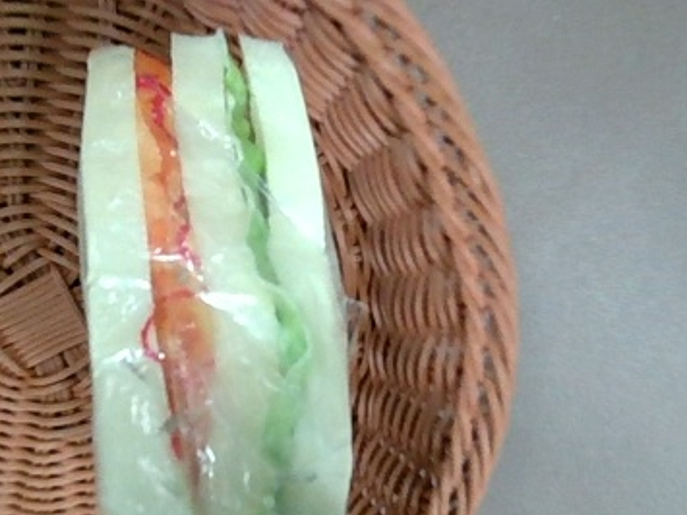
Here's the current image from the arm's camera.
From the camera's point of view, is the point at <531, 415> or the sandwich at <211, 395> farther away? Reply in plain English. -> The point at <531, 415> is the farther one.
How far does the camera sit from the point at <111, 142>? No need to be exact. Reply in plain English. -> Approximately 13cm.
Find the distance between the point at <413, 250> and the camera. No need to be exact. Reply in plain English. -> About 22cm.
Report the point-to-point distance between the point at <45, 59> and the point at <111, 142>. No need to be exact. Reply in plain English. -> Just about 13cm.
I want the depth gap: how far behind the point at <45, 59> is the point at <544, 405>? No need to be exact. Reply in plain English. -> 4cm more distance.
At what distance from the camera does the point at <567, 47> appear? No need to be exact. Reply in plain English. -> It's roughly 25cm from the lens.
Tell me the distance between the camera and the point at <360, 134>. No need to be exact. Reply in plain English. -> 22cm, roughly.
